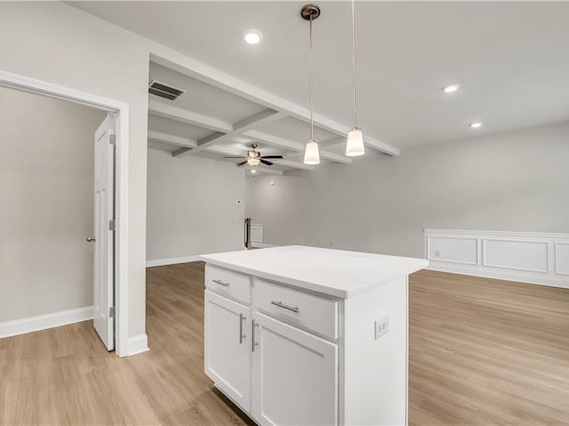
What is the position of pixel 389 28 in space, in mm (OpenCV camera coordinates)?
(853, -1509, 2142)

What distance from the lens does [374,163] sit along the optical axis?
6.67 meters

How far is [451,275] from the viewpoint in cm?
517

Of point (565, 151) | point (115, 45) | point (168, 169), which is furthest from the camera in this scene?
point (168, 169)

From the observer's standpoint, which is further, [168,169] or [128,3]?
[168,169]

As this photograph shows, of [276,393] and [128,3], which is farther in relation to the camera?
[128,3]

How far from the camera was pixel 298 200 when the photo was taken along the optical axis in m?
8.47

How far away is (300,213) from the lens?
841 cm

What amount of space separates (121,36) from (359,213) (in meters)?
6.07

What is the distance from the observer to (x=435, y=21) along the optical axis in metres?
2.07

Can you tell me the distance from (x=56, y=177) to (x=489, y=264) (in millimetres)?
6777

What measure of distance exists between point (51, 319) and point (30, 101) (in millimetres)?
2214

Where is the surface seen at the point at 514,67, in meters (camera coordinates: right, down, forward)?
(2.35, -1.49, 2.70)

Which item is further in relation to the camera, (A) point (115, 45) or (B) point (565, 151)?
(B) point (565, 151)

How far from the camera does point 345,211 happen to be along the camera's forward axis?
7.30 meters

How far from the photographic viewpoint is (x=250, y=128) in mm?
4290

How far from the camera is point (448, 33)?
2.20 metres

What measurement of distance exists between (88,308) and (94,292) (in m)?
0.40

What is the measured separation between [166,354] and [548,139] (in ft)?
20.7

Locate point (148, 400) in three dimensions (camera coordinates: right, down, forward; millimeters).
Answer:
(-859, 1187, 1638)

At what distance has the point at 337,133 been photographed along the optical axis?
15.0ft

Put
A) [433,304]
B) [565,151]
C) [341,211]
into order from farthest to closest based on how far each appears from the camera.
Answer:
[341,211]
[565,151]
[433,304]

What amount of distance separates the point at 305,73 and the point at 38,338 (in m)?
3.69
